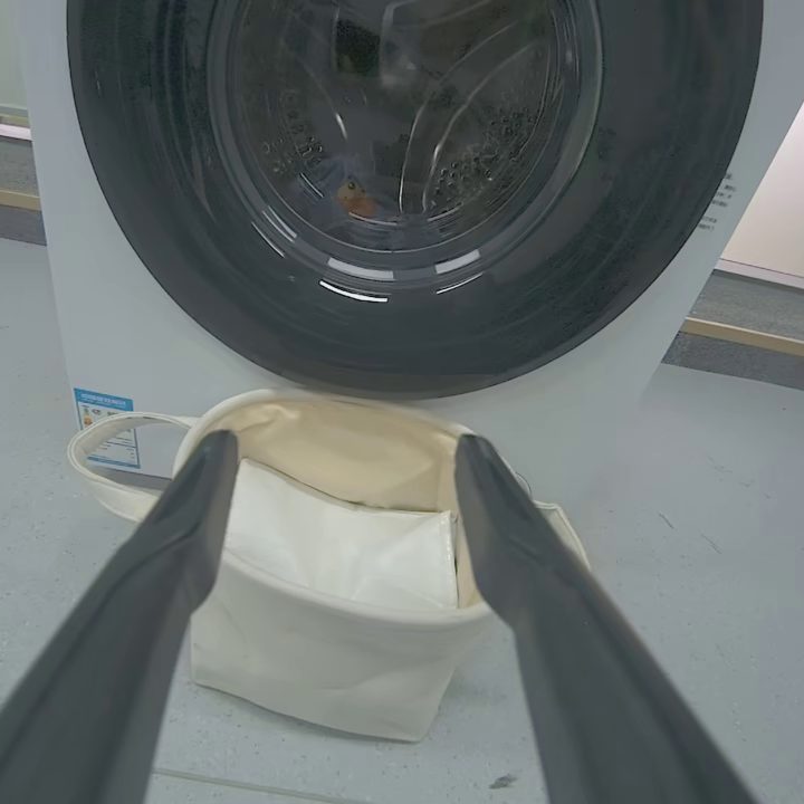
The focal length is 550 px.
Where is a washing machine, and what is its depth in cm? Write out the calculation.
Pixel: (289, 238)
Opposite edges: (49, 254), (719, 254)
Apparent size = 719 - 49 = 670 px
True size ≈ 59.8 cm
Distance = focal length × true size / apparent size = 550 × 59.8 / 670 = 49.1 cm
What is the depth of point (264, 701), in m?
0.49
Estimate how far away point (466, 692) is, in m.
0.55
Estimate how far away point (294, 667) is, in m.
0.43
